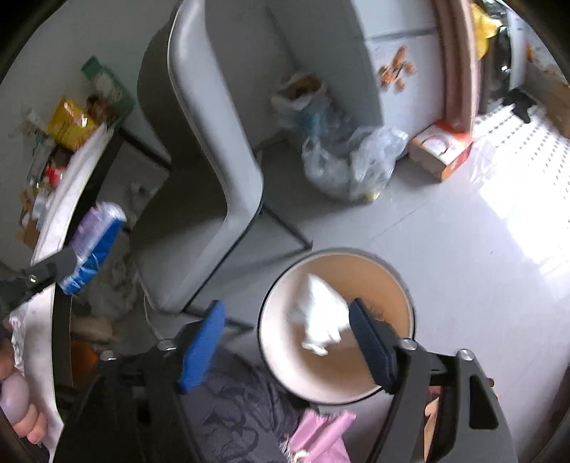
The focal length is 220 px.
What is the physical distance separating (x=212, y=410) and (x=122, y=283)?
141.7cm

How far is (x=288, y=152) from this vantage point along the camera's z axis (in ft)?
3.700

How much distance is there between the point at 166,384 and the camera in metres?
0.053

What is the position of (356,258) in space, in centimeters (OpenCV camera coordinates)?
(10.9, 2.1, 32.4)

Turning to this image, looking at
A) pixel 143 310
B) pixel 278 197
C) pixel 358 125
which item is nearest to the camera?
pixel 358 125

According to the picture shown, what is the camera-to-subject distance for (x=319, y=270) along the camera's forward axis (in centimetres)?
37.0

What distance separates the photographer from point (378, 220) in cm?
76.3

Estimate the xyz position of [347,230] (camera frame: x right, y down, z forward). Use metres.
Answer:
(0.234, -0.053, 0.796)

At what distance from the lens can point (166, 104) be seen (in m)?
0.447

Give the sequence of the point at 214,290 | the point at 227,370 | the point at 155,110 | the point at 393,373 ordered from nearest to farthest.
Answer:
the point at 393,373 < the point at 227,370 < the point at 155,110 < the point at 214,290

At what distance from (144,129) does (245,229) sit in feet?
2.745

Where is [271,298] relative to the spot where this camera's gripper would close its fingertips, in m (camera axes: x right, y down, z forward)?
(-0.024, 0.052, 0.222)

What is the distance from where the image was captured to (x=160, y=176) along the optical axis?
102.4 cm

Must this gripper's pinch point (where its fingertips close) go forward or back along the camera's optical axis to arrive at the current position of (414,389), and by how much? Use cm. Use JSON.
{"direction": "back", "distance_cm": 8.0}

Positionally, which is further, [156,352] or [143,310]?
[143,310]

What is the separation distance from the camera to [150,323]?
1.020 metres

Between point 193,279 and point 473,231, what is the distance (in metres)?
0.909

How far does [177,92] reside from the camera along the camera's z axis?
0.231m

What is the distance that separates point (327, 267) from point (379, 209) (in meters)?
0.533

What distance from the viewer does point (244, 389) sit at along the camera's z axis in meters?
0.237

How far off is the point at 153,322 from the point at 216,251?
3.079 feet

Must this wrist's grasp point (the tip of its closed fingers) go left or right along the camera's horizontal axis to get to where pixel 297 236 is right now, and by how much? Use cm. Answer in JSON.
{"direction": "right", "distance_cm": 4.1}

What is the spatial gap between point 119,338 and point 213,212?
4.486 feet

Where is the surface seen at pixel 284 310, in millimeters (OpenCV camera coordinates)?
(-2, 121, 386)

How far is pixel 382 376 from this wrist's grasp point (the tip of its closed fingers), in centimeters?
7.4

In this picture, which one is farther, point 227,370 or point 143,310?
point 143,310

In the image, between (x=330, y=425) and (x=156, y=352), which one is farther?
(x=330, y=425)
